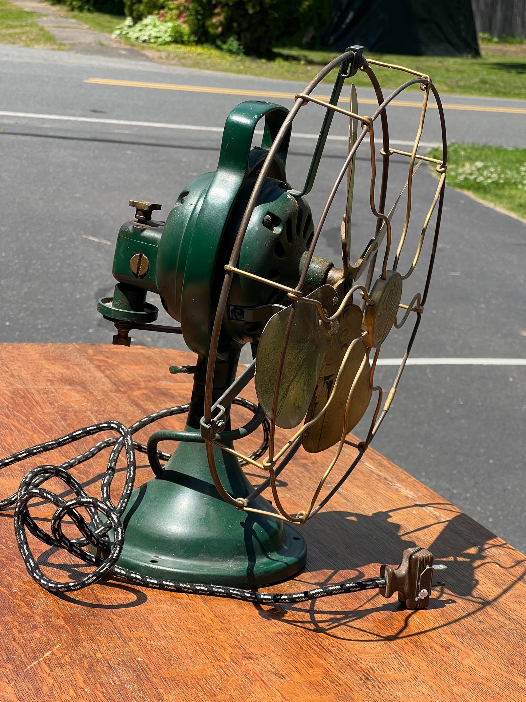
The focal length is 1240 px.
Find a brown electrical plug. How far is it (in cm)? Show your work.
Pixel: (411, 578)
Edges: (398, 601), (426, 549)
Size in the image = sqrt((426 - 398)^2 + (601 - 549)^2) = 59 px
True size ≈ 4.0 cm
Distance from the camera = focal length * true size / size in the image = 1240 * 4.0 / 59 = 84.1 cm
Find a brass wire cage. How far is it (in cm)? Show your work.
Pixel: (350, 275)
Edges: (269, 514), (392, 65)
Size in the image = sqrt((392 - 269)^2 + (514 - 65)^2) = 466 px
True size ≈ 29.4 cm
Distance from the camera = focal length * true size / size in the image = 1240 * 29.4 / 466 = 78.2 cm
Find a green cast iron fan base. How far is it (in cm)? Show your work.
Pixel: (205, 527)
Edges: (130, 502), (305, 559)
Size in the image = sqrt((305 - 130)^2 + (559 - 502)^2) = 184 px
True size ≈ 12.9 cm
Distance from the camera = focal length * true size / size in the image = 1240 * 12.9 / 184 = 86.9 cm
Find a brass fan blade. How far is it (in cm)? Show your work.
Pixel: (327, 382)
Edges: (324, 449), (359, 307)
Size in the image = sqrt((359 - 324)^2 + (449 - 307)^2) = 146 px
True size ≈ 9.6 cm
Distance from the camera = focal length * true size / size in the image = 1240 * 9.6 / 146 = 81.5 cm
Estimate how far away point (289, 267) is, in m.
0.813
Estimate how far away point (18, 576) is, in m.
0.825
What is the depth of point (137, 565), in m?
0.847
